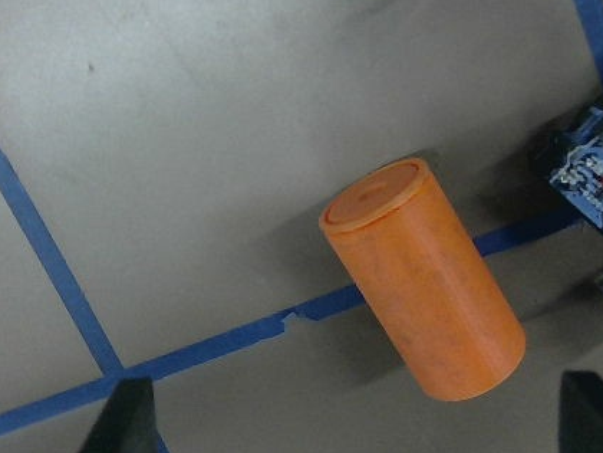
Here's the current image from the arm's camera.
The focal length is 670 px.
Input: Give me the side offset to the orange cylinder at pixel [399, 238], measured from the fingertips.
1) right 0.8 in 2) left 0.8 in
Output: 1
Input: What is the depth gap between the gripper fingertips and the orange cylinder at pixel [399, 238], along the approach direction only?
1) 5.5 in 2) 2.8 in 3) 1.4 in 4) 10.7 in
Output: 2
